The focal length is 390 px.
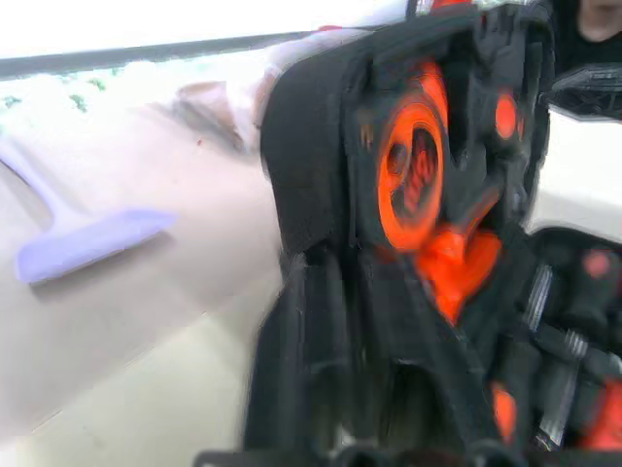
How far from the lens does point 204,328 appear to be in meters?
0.190

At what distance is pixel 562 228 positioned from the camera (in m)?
0.264

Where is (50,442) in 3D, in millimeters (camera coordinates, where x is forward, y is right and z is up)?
(148, -101, -80)

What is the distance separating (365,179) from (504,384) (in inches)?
5.37

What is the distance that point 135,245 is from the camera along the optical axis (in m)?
0.232

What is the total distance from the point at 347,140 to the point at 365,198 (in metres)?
0.013

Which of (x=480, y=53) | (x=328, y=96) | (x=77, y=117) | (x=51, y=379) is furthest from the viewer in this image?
(x=77, y=117)

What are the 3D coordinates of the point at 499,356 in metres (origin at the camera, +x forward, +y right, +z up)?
(0.182, 0.088, -0.058)

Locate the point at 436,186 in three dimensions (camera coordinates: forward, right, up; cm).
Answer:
(12.1, 3.9, 1.5)

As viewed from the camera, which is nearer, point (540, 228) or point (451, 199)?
point (451, 199)

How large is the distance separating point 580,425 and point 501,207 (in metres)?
0.099

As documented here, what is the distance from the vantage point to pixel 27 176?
0.922 feet

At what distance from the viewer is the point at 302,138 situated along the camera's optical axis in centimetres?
8.3

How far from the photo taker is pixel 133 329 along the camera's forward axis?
0.189 m

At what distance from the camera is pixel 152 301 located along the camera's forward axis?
20.2 centimetres

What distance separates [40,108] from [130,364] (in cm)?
32.4

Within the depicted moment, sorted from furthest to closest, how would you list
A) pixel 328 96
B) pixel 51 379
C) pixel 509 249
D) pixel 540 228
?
pixel 540 228
pixel 509 249
pixel 51 379
pixel 328 96

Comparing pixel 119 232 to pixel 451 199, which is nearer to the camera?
pixel 451 199

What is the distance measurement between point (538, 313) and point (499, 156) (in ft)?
0.321

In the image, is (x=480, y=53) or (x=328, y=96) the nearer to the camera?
(x=328, y=96)

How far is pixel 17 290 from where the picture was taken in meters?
0.203

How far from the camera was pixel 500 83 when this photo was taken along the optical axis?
14.7cm

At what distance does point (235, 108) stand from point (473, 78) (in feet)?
0.903
